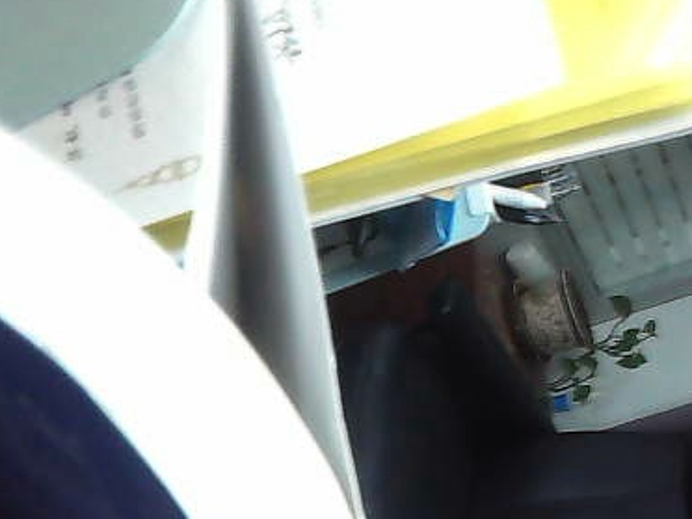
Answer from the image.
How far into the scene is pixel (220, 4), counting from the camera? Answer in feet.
1.0
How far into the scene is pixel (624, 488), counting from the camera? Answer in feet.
4.8
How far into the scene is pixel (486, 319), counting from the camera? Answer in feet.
4.8
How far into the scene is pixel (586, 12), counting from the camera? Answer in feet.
0.9
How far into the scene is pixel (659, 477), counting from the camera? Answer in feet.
4.7
